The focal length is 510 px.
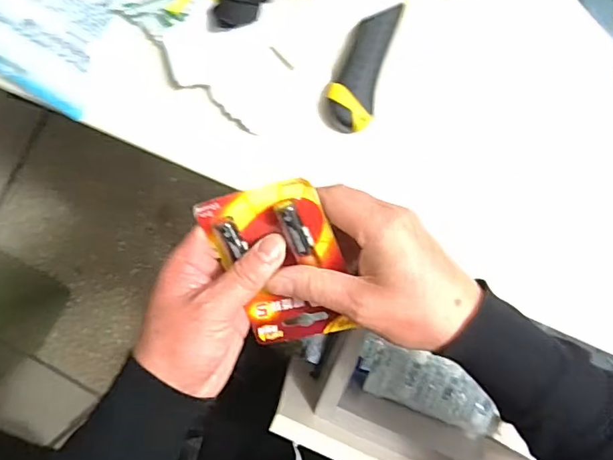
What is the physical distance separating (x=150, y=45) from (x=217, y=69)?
6.3 cm

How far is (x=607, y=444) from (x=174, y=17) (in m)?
0.411

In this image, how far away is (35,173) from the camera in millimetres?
1280

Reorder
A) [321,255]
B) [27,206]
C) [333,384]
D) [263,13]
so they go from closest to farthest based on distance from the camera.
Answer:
[321,255], [263,13], [333,384], [27,206]

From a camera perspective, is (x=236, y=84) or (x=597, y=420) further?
(x=236, y=84)

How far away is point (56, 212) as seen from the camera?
1306mm

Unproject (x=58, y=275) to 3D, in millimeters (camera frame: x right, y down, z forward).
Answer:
(-631, 116, 1307)

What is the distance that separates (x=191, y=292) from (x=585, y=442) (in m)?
0.242

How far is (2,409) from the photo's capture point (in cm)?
111.0

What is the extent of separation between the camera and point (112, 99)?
433mm

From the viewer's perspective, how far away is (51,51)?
1.406 feet

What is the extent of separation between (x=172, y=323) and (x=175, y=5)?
25.6cm

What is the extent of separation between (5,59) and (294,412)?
39.9 cm

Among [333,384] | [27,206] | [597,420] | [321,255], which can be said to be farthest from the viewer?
[27,206]

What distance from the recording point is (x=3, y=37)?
1.405 feet

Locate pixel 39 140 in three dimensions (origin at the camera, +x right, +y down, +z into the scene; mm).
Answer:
(-660, -220, 1268)

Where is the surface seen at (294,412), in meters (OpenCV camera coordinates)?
(-0.011, 0.171, 0.482)

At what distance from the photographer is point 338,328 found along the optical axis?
0.358m

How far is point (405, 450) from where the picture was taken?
0.488m

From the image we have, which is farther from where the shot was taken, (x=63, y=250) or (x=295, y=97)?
(x=63, y=250)

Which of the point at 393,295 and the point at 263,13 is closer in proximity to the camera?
the point at 393,295

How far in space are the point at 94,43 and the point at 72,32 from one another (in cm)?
1.9

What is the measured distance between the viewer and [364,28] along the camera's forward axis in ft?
1.344
